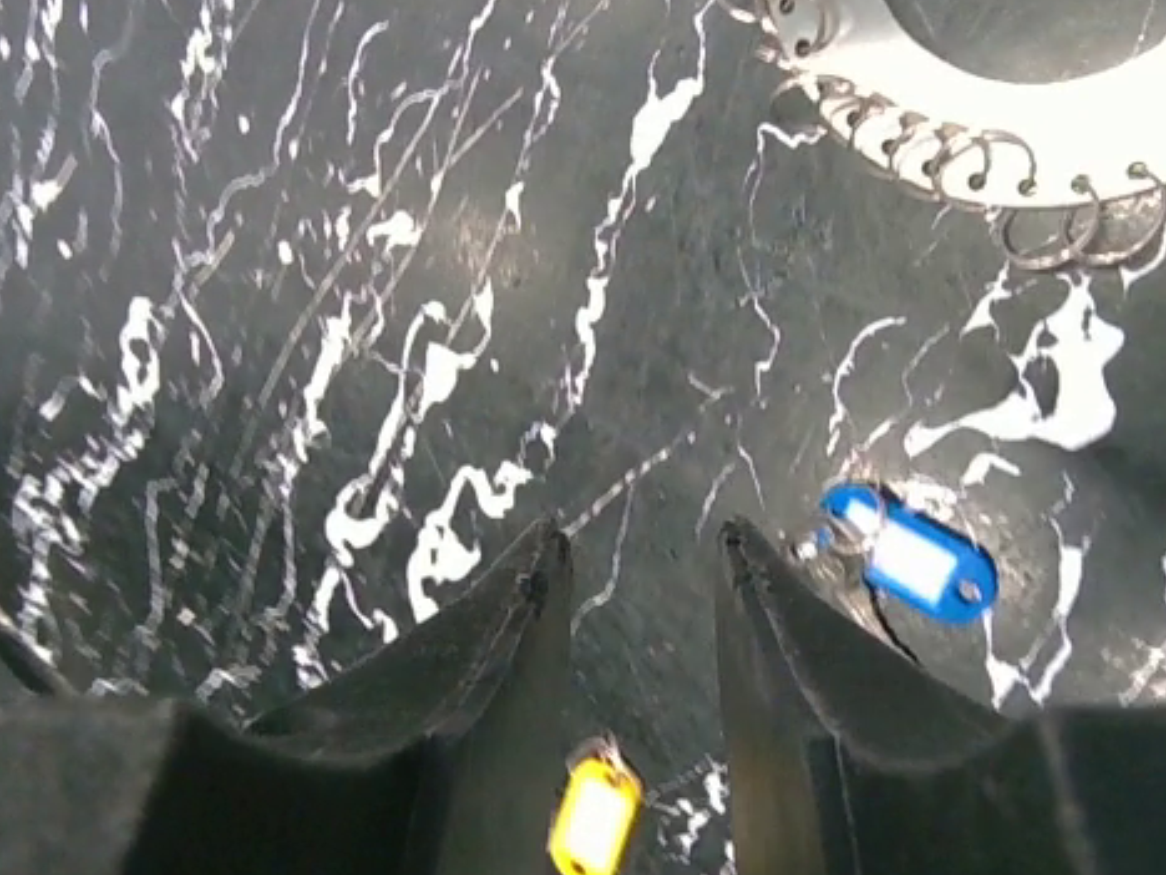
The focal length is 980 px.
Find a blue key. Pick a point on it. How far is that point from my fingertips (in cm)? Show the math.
Where the fingertips would meet: at (641, 539), depth ≈ 14.9 cm
Blue key: at (925, 562), depth ≈ 24.4 cm
Ahead = object depth - fingertip depth = 24.4 - 14.9 = 9.5 cm
Right of the fingertips ≈ 7.0 cm
Down from the fingertips ≈ 1.9 cm
Total distance = √(ahead² + right² + down²) = √(9.5² + 7.0² + 1.9²) = 12.0 cm
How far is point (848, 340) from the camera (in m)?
0.250
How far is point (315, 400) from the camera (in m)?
0.349
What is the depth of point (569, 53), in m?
0.279
